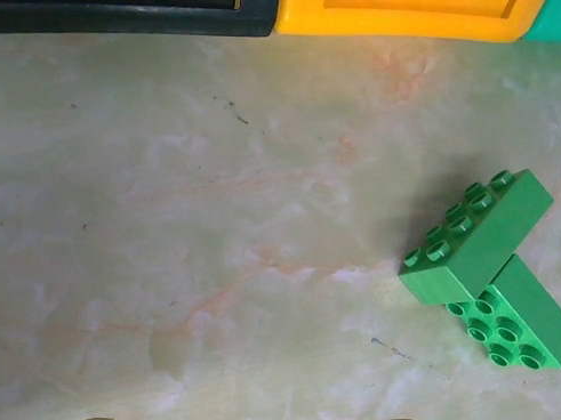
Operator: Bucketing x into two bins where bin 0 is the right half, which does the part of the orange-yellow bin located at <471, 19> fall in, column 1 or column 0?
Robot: Column 0
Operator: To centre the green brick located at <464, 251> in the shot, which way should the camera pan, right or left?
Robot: Right
